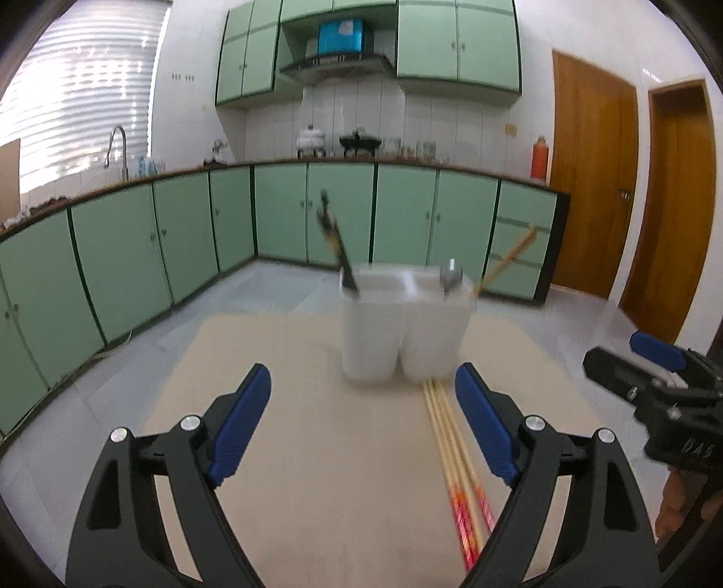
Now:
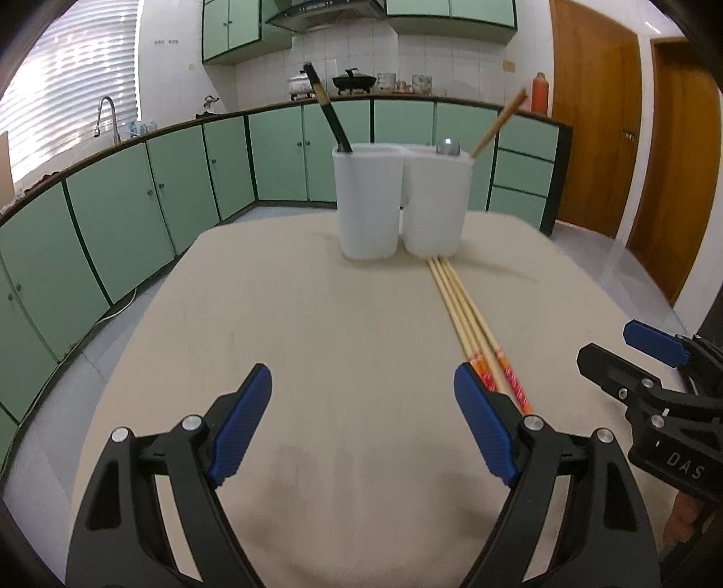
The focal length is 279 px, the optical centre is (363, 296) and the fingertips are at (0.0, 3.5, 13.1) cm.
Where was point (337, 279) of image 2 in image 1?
[336, 401]
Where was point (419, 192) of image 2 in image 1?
[418, 332]
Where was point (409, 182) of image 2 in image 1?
[410, 324]
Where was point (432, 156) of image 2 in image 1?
[435, 297]
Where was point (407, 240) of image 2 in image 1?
[404, 362]
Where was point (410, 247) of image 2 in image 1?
[407, 370]
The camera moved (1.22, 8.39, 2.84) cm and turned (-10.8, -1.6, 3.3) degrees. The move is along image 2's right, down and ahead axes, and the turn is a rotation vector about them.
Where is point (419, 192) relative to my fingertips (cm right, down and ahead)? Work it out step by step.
Same point in image 1: (418, 332)
Lens distortion: too large to triangulate
Depth by eye: about 27.1 cm
Right of the camera: about 5.8 cm
Down from the camera: about -10.8 cm
From the fingertips = (right, down, depth) - fingertips = (5.8, -10.8, 27.1) - (0.0, 3.5, 13.1) = (5.8, -14.3, 14.0) cm
Would the fingertips close on that exact spot? no
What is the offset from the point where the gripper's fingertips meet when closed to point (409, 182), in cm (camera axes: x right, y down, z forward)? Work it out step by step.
Same point in image 1: (410, 324)
Lens distortion: too large to triangulate
Depth by eye: about 26.4 cm
Right of the camera: about 4.7 cm
Down from the camera: about -11.7 cm
From the fingertips = (right, down, depth) - fingertips = (4.7, -11.7, 26.4) - (0.0, 3.5, 13.1) = (4.7, -15.2, 13.3) cm
Would the fingertips close on that exact spot? no
